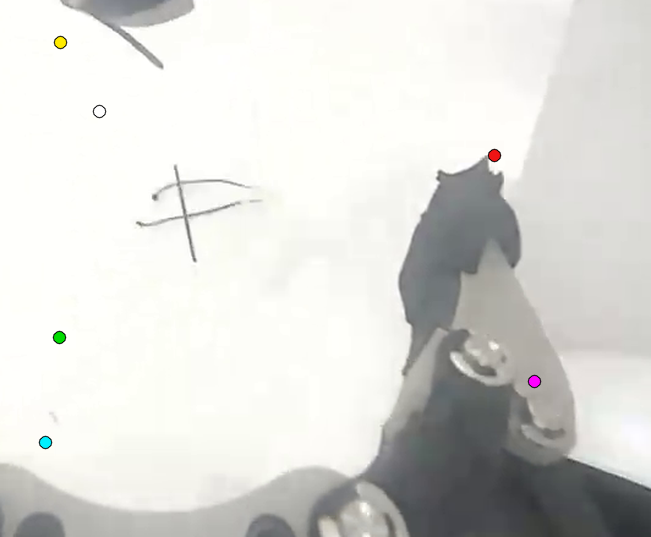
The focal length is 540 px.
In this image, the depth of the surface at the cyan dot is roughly 342mm.
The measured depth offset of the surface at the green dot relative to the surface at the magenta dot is 271mm.
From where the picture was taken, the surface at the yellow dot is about 495mm away.
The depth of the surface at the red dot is 404mm.
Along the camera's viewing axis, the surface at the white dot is 452mm out.
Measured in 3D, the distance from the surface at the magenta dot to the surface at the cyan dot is 335mm.
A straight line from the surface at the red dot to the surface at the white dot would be 319mm long.
